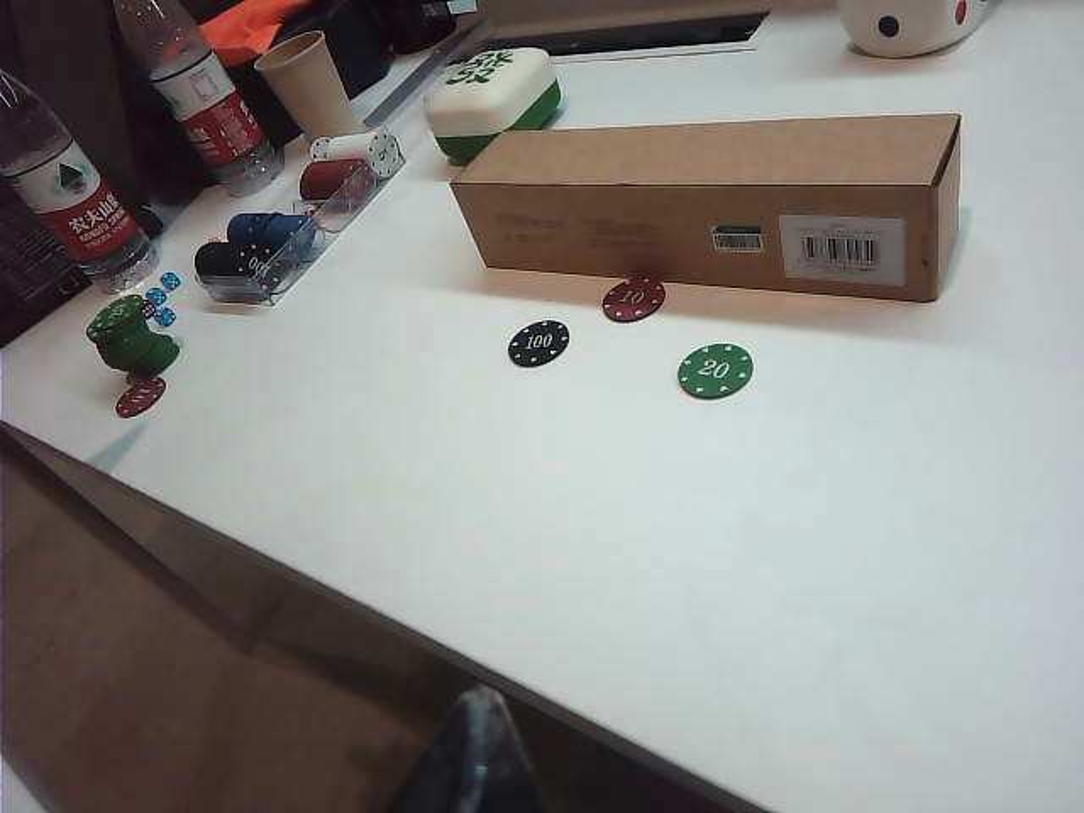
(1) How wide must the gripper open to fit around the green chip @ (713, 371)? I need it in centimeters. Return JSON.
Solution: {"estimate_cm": 3.8}
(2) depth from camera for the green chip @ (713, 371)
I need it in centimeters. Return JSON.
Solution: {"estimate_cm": 40.0}
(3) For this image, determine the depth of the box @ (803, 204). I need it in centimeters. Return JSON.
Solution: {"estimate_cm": 38.3}
